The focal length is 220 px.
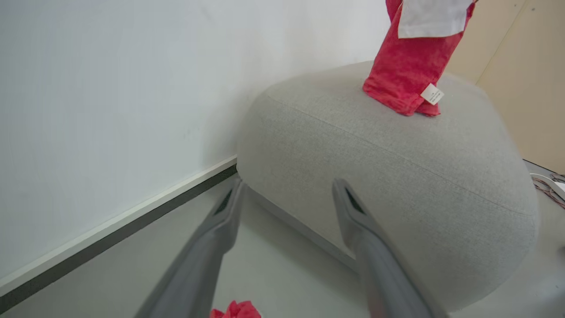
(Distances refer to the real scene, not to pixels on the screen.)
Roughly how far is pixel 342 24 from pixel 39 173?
3.276ft

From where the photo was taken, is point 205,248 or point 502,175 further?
point 502,175

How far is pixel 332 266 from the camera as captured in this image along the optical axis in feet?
1.722

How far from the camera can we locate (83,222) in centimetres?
40.1

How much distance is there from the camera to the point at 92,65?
0.306 m

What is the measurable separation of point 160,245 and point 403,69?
2.058ft

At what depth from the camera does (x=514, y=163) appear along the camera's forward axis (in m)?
0.343

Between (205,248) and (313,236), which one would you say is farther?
(313,236)

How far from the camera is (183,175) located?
0.560 m

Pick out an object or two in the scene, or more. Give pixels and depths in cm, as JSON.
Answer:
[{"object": "seat", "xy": [375, 150], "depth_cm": 35.1}]

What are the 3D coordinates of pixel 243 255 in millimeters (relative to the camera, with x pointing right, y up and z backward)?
(-90, -209, -512)

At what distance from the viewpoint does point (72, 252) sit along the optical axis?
0.395 metres

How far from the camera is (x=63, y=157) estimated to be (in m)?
0.329

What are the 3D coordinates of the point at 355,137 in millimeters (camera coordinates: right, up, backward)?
(127, 53, -367)

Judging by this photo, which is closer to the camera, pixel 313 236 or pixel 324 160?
pixel 324 160

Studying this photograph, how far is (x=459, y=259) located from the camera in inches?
12.27

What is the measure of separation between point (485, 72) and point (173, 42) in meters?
1.588

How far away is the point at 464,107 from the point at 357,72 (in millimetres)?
264
